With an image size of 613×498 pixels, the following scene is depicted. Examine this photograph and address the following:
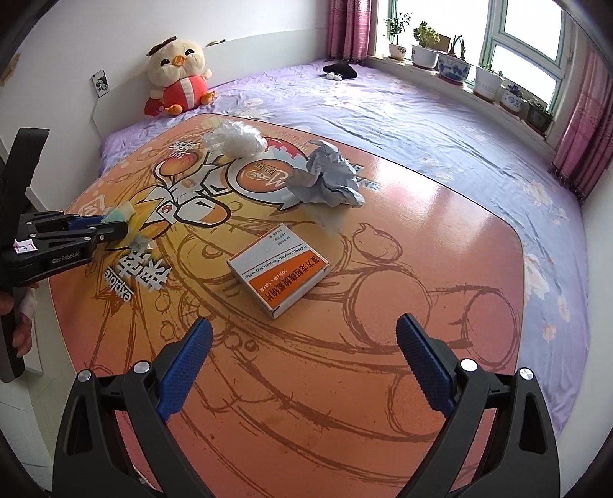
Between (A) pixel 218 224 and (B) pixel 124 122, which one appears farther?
(B) pixel 124 122

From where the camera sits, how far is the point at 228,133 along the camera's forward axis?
0.748ft

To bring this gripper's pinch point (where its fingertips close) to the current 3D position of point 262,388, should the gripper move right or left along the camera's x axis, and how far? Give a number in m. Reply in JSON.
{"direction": "left", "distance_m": 0.027}

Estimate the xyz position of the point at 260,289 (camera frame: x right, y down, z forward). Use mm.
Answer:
(-28, 22, 142)

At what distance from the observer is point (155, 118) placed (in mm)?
911

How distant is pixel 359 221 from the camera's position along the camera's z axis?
19.7 cm

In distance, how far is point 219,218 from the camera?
0.659ft

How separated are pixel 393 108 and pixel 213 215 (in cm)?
114.9

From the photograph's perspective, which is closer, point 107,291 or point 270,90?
point 107,291

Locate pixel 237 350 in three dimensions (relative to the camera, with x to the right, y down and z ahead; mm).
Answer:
(-43, 61, 134)

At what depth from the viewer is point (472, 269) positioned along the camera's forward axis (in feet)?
0.550

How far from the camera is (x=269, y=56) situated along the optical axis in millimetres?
1191

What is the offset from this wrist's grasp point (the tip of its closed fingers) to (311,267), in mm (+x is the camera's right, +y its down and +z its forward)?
(2, -27, 20)

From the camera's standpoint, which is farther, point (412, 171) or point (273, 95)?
point (273, 95)

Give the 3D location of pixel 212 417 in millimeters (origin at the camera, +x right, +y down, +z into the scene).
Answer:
(-56, 99, 107)

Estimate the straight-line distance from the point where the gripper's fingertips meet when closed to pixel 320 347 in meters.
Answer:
0.024

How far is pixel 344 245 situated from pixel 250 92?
1242 millimetres

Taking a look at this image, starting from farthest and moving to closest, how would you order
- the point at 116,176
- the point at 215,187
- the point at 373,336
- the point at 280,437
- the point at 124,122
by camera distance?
the point at 124,122
the point at 116,176
the point at 215,187
the point at 373,336
the point at 280,437

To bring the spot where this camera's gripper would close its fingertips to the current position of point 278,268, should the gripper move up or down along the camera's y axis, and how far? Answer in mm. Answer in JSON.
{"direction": "up", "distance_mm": 26}

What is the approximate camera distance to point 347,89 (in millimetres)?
1097

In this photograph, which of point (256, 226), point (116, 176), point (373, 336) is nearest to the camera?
point (373, 336)

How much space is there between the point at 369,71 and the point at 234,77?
0.958 meters

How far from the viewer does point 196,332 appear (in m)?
0.092

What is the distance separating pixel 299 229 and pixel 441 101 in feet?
4.964

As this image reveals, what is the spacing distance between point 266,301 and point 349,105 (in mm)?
1118

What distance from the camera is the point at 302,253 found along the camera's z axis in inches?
6.17

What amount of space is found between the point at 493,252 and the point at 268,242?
21.1 cm
